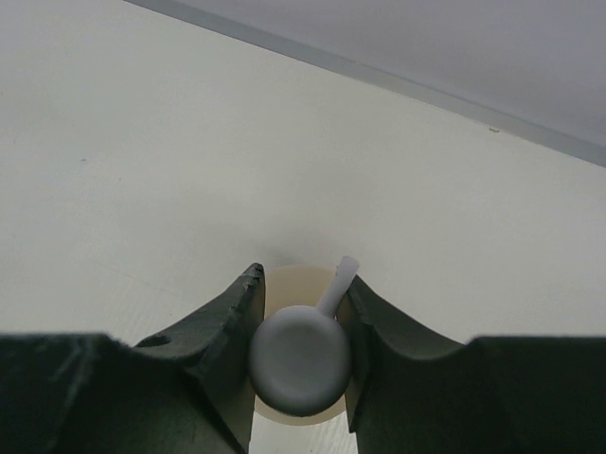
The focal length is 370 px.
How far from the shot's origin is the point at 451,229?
12.83 inches

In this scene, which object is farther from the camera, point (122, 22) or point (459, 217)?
point (122, 22)

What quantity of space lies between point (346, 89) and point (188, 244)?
0.698 ft

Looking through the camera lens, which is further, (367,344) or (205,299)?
(205,299)

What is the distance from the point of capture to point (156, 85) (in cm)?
35.8

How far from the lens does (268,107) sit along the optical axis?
0.35 meters

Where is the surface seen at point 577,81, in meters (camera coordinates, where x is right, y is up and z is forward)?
(0.226, 0.123, 0.303)

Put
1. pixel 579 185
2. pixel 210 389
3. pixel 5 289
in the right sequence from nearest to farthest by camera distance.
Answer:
1. pixel 210 389
2. pixel 5 289
3. pixel 579 185

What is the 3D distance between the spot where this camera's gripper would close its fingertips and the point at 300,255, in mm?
164

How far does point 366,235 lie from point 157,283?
0.592 ft

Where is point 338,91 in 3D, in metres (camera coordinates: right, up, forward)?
(0.034, 0.137, 0.364)

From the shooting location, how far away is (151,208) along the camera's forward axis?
12.63 inches

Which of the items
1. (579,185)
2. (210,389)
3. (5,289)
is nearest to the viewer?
(210,389)

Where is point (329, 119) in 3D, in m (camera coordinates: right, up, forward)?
(0.024, 0.106, 0.354)

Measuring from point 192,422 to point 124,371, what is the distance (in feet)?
0.09

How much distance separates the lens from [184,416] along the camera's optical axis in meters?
0.06

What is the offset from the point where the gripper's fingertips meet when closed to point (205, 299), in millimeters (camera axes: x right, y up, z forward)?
(-79, -39, 151)

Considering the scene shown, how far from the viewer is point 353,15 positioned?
32.5cm

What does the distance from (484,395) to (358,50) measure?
0.38 m

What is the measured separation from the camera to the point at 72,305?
0.29 metres

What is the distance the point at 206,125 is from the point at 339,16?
15.7 centimetres

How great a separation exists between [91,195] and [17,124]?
0.350 ft

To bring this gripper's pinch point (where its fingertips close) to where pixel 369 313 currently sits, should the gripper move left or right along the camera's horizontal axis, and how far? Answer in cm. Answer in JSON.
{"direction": "right", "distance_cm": 1.8}

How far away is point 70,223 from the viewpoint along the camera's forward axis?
1.031 ft

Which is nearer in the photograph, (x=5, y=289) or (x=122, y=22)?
(x=5, y=289)

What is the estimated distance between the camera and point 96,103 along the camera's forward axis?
35.0 centimetres

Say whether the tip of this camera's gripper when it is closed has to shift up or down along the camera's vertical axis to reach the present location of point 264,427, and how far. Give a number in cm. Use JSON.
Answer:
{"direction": "down", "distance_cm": 13.0}
